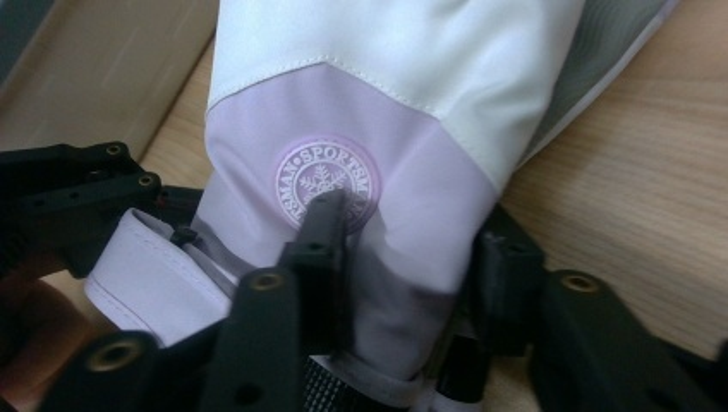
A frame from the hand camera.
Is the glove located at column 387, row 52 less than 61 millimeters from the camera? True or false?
false
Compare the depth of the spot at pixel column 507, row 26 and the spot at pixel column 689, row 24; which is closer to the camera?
the spot at pixel column 507, row 26
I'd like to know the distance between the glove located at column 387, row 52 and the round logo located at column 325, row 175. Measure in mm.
around 33 millimeters
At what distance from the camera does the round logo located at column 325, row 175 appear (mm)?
around 97 millimeters
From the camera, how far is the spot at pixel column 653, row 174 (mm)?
around 102 millimeters
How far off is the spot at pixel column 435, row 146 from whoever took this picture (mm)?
around 83 millimeters
